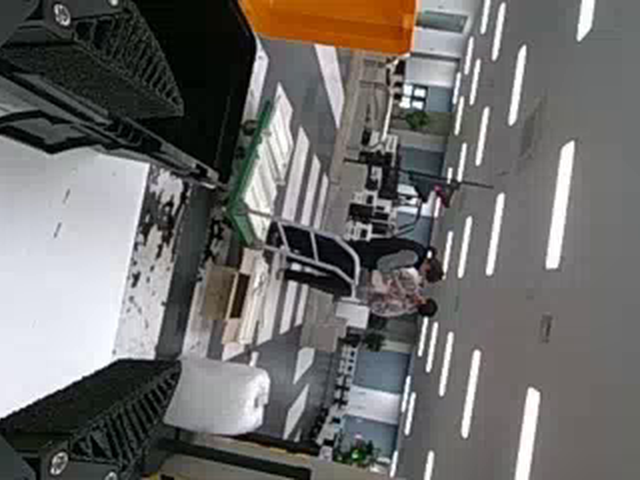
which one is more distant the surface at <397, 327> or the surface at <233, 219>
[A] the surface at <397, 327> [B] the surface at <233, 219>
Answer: [A]
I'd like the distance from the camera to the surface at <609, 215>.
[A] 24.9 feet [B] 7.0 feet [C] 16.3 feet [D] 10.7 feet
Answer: [D]
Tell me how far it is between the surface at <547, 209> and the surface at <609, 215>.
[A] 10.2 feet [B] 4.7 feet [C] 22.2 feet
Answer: [B]
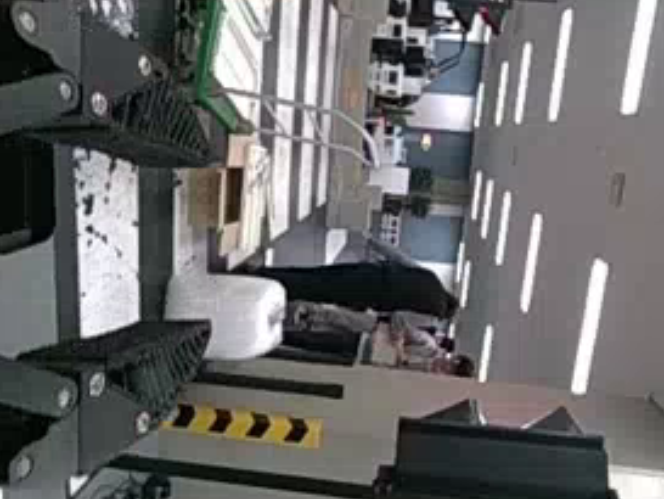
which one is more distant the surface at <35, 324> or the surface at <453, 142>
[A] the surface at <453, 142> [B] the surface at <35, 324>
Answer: [A]
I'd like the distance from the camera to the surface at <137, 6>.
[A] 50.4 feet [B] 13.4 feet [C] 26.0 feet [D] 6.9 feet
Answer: [D]
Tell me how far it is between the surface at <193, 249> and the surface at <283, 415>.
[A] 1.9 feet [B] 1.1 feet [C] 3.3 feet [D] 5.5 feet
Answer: [C]
